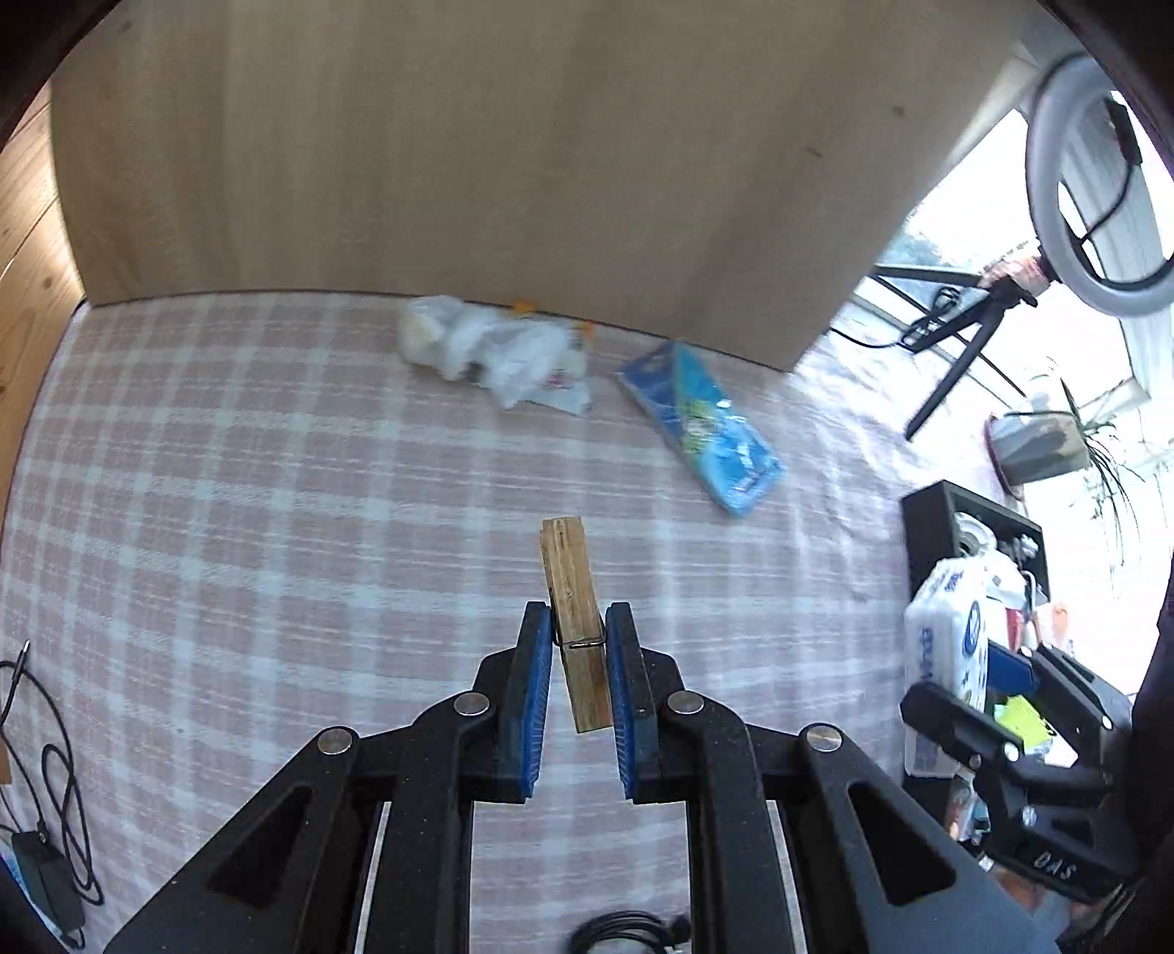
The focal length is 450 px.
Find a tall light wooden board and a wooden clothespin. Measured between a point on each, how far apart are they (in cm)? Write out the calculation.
Tall light wooden board: pixel (439, 147), depth ≈ 14.5 cm
Wooden clothespin: pixel (574, 609), depth ≈ 9.4 cm
Gap in the image plane ≈ 18.5 cm
Depth gap = 14.5 - 9.4 = 5.1 cm
Distance = √(gap in the image plane² + depth gap²) = √(18.5² + 5.1²) = 19.2 cm
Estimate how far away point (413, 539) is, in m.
0.139
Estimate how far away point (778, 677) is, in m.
0.157
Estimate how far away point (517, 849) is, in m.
0.111
